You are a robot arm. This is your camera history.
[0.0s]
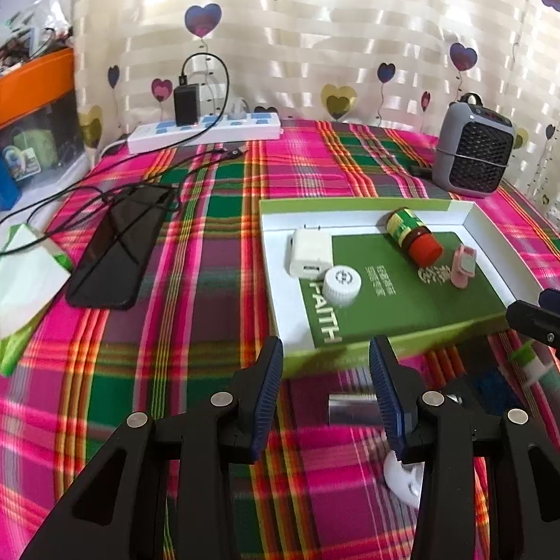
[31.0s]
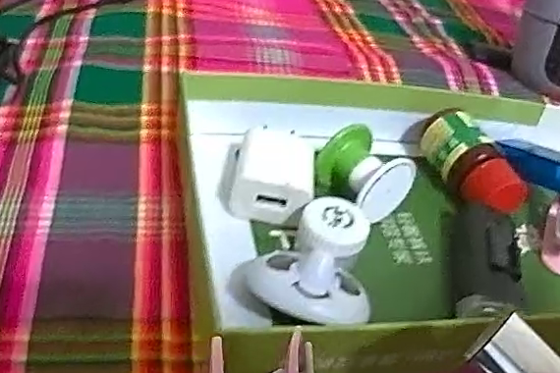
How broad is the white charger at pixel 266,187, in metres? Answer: 0.035
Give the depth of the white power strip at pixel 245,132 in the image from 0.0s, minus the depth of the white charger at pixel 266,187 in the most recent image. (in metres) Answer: 0.159
